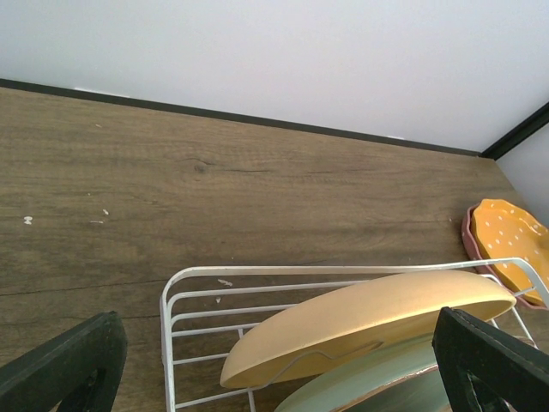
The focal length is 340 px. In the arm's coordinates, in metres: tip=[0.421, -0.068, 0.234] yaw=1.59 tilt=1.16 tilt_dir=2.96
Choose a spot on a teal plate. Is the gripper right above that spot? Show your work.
Teal plate: pixel (377, 389)
Spot straight below the gripper: below the image
Gap right in the image ~ 0.061 m
Gap up in the image ~ -0.005 m (measured parallel to the ground, though from here the point appears above the landing spot)
Image right, in the arm's axes = (cos(yaw), sin(yaw)) = (cos(1.59), sin(1.59)) = (-0.019, 1.000)
Image up, in the arm's axes = (-sin(yaw), cos(yaw)) = (-1.000, -0.019)
Move = gap right * image right + gap up * image up = 0.061 * (-0.019, 1.000) + (-0.005) * (-1.000, -0.019) = (0.004, 0.061) m
Goal = tip + move = (0.421, -0.068) + (0.004, 0.061) = (0.425, -0.007) m
Length of the move = sqrt(0.004**2 + 0.061**2) = 0.061 m
Lined up (within 0.02 m)? 0.061 >= 0.02, so no
